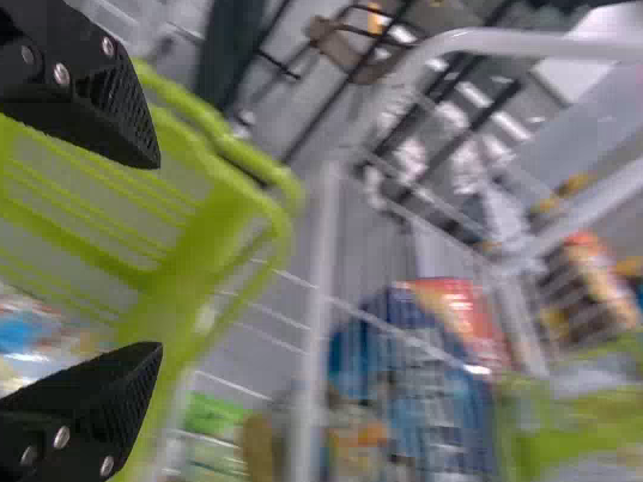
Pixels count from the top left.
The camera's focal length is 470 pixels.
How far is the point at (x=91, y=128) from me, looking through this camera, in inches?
5.3 in.
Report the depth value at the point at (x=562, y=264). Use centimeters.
127.3 cm.
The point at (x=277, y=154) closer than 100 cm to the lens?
No.
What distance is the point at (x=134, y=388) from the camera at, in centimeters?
14.4 cm.
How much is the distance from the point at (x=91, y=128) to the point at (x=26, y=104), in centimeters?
1.6 cm.
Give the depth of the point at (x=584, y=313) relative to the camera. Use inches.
45.0 in.
